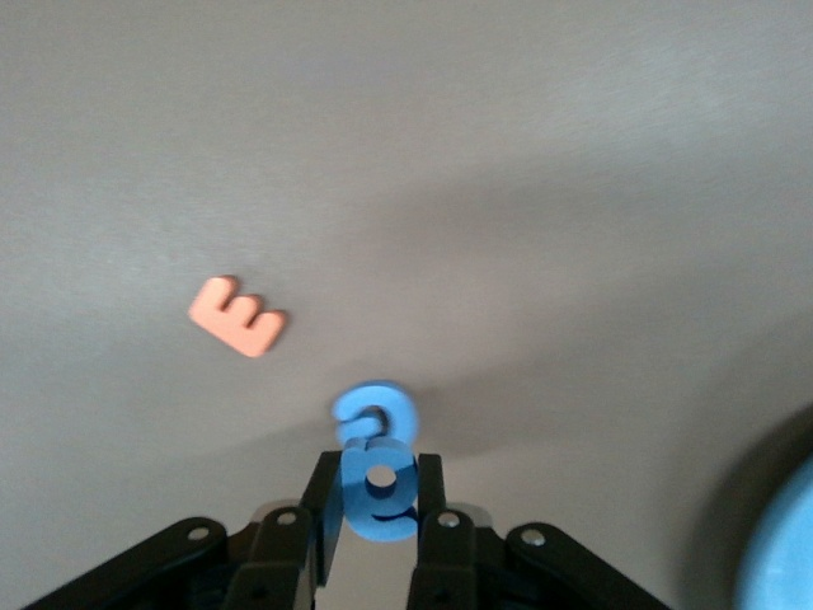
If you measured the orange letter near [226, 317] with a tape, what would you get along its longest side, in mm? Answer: 33 millimeters
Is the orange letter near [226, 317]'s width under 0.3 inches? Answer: No
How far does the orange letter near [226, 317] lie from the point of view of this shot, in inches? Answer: 7.5 inches
